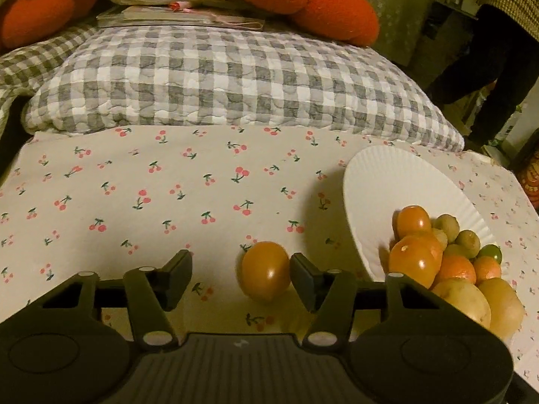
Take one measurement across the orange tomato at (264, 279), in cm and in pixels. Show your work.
Real size ≈ 3.8 cm
Endpoints: (264, 241), (264, 302)
Apparent size = 302 - 241 = 61 px
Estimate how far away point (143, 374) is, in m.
0.048
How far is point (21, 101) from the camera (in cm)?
22.9
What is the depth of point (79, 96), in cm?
23.5
